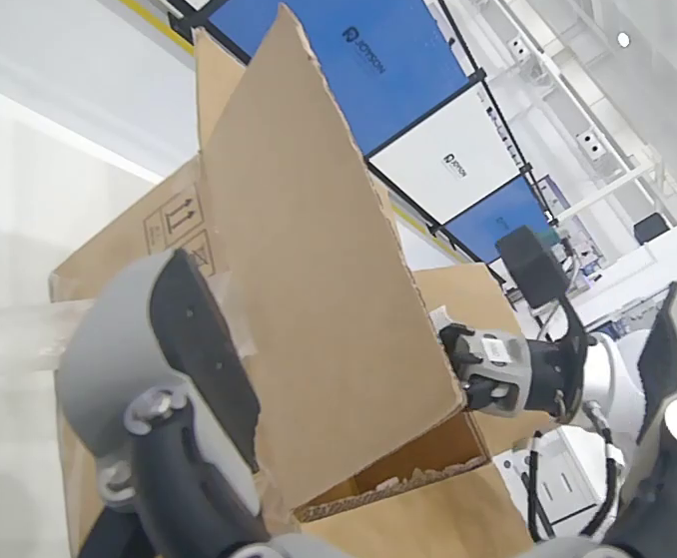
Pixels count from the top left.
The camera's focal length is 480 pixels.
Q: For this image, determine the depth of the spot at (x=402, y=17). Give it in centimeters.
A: Approx. 252.3 cm.
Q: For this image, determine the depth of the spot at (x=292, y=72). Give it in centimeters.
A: Approx. 25.4 cm.
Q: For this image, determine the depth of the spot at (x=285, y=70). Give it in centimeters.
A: Approx. 25.9 cm.
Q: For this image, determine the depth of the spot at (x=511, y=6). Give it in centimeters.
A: Approx. 652.1 cm.
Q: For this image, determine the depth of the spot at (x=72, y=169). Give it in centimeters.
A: Approx. 46.6 cm.
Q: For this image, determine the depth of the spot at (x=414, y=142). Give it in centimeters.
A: Approx. 333.2 cm.
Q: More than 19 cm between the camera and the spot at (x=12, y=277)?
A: Yes.
